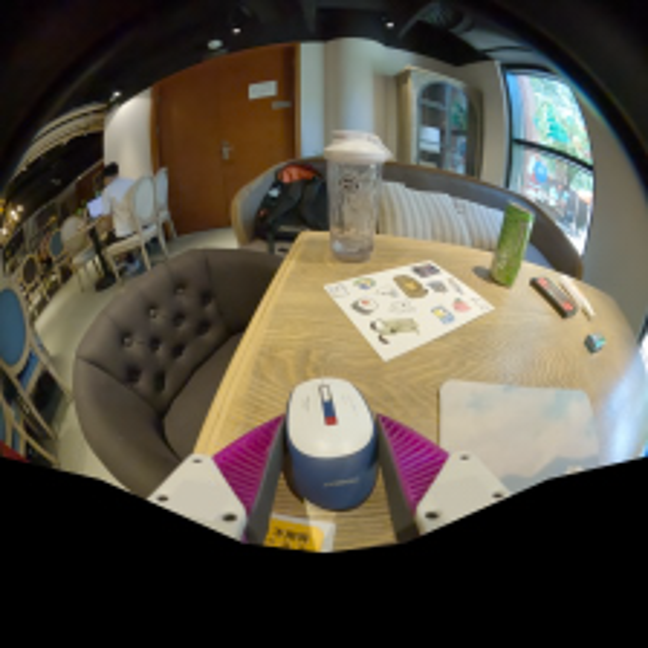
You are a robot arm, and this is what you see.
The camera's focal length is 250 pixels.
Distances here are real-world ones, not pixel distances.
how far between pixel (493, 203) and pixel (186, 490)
66.2 in

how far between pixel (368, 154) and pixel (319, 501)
15.2 in

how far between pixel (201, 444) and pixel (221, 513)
6.1 in

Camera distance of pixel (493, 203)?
44.2 in

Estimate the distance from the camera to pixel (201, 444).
7.4 in

